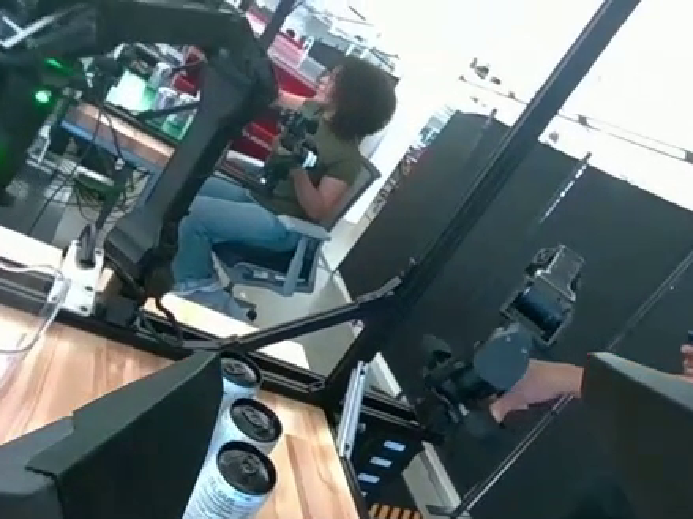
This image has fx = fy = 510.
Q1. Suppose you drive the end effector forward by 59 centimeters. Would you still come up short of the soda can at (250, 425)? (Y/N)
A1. N

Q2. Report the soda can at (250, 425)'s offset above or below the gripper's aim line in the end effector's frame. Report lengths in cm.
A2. down 22.0

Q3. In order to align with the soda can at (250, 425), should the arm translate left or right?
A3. left

